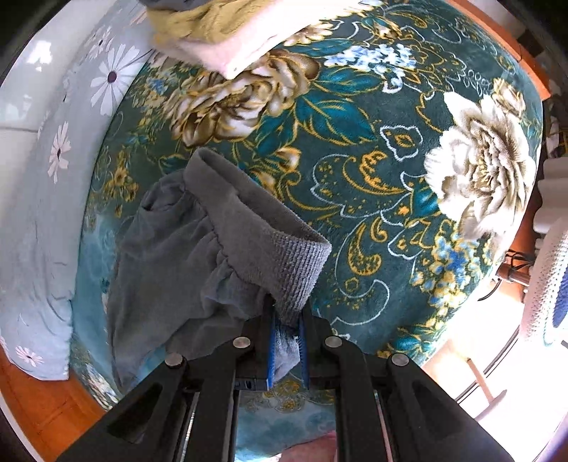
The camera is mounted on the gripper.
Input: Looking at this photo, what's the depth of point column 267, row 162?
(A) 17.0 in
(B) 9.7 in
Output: (B)
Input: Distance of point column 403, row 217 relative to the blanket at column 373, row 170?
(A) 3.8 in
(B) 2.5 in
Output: (B)
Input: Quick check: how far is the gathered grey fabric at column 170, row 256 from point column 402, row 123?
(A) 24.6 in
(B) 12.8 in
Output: (B)
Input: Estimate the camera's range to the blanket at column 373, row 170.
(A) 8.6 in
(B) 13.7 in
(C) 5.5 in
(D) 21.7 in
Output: (A)
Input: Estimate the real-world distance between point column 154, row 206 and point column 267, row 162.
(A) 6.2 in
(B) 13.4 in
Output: (A)
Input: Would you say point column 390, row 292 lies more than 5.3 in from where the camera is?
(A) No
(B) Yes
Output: (B)
